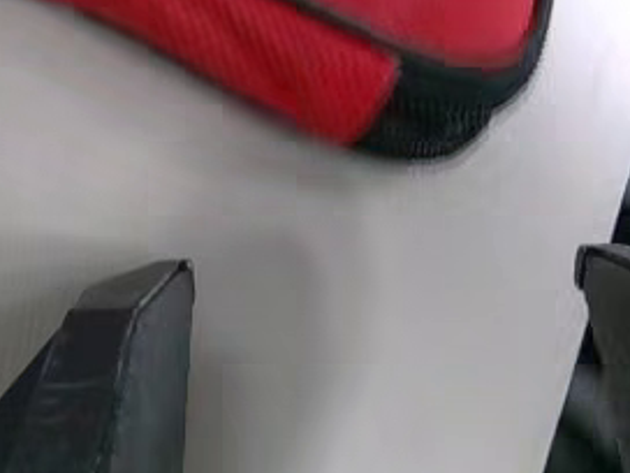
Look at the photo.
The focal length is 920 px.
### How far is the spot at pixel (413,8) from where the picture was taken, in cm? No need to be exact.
13 cm

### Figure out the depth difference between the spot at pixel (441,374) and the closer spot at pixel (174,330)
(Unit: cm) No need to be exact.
4 cm

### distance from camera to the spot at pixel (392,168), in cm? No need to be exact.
15 cm

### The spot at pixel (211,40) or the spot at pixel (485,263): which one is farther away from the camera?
the spot at pixel (485,263)

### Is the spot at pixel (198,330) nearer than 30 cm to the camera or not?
yes

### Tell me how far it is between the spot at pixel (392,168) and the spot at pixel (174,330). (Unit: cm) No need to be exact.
6 cm

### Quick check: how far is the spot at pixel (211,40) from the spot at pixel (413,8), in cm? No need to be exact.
3 cm

